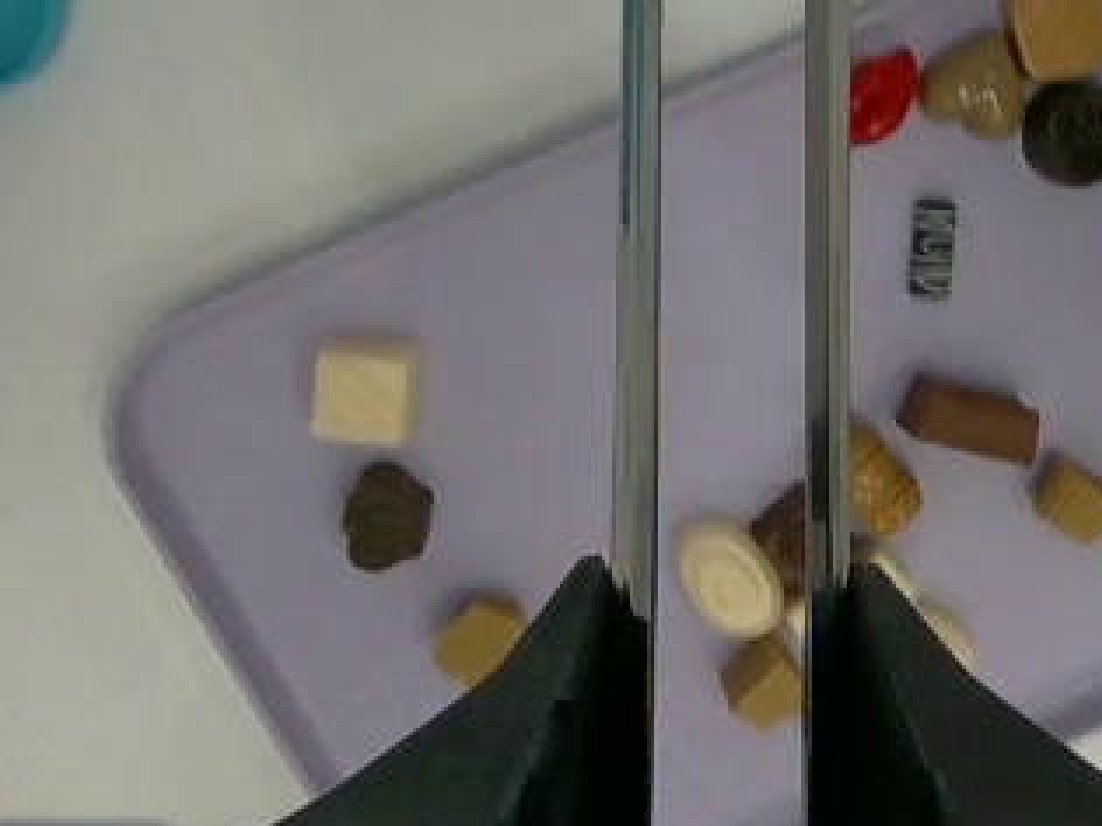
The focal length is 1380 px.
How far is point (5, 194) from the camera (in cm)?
34.5
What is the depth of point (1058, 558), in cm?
40.7
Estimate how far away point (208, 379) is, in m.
0.362
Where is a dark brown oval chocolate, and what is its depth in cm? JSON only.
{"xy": [1079, 120], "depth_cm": 35.8}
